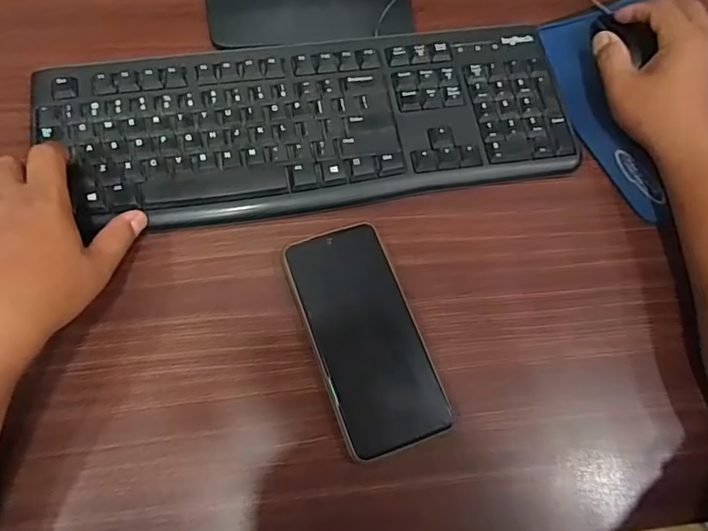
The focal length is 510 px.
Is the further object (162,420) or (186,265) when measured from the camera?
(186,265)

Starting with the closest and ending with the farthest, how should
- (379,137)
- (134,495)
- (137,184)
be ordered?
(134,495) < (137,184) < (379,137)

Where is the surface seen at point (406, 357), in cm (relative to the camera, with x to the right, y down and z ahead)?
(3.7, 6.6, 36.8)

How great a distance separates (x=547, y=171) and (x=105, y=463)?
1.329ft

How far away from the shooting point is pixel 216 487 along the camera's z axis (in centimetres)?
33.2

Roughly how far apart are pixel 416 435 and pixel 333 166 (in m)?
0.210

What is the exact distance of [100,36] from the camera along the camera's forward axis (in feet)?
1.408

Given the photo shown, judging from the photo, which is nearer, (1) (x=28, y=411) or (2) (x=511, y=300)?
(1) (x=28, y=411)

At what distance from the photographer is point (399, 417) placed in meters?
0.356

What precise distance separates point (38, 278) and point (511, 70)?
16.01 inches

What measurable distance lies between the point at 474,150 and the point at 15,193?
0.338m

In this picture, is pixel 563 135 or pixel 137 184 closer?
pixel 137 184

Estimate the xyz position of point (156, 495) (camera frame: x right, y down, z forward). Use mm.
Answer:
(-131, 152, 325)

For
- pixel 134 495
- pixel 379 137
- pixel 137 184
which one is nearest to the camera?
pixel 134 495

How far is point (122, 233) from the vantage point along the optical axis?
0.342m

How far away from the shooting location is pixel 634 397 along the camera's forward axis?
39.9 cm

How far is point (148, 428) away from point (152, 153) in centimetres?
20.6

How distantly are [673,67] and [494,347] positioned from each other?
258 millimetres

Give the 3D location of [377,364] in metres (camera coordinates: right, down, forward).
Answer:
(0.016, 0.070, 0.365)

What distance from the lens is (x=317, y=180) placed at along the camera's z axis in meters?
0.399

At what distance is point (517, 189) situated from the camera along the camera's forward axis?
0.433 metres

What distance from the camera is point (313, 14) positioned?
0.466m

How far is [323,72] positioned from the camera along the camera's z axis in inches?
16.84
